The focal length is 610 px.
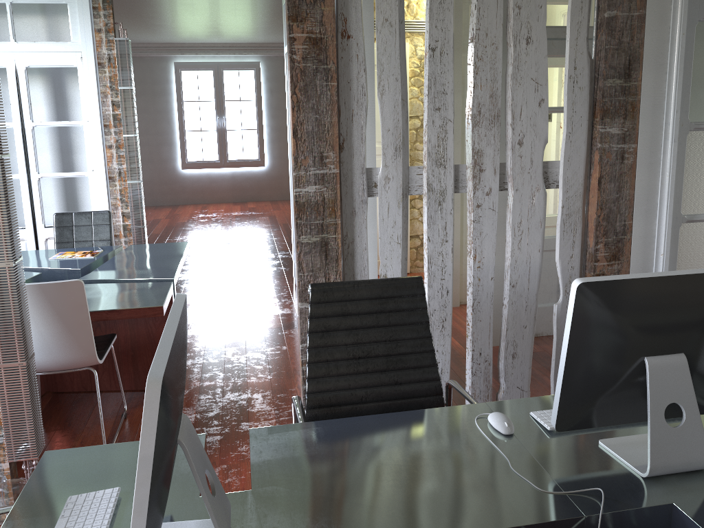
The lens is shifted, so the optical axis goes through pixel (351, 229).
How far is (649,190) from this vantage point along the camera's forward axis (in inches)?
103

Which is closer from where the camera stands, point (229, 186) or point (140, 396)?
point (140, 396)

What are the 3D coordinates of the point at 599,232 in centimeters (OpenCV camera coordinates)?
(106, 1, 262)

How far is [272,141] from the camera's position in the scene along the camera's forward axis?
11924 mm

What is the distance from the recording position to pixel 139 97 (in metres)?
11.3

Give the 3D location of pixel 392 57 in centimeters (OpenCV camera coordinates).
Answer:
(16, -67, 237)

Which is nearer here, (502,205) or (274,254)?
(502,205)

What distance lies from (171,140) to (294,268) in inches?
262

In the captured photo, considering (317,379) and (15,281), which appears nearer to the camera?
(317,379)

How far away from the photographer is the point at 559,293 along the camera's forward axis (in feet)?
14.5

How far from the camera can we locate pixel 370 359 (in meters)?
2.16

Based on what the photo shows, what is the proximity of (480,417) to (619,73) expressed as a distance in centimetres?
158

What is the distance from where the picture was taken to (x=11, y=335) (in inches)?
91.3

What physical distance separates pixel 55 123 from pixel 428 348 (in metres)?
4.24

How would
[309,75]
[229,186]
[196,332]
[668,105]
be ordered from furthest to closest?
[229,186] > [196,332] > [668,105] > [309,75]

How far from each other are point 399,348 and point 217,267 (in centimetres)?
485

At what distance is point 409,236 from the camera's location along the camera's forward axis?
618 centimetres

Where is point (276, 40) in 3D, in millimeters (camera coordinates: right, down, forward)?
(-1391, -3461, 11142)

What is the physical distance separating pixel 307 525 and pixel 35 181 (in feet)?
15.6

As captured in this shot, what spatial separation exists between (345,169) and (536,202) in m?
0.84

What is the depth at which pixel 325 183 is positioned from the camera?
236cm

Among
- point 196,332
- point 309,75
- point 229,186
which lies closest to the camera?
point 309,75

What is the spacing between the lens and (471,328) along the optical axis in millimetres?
2637
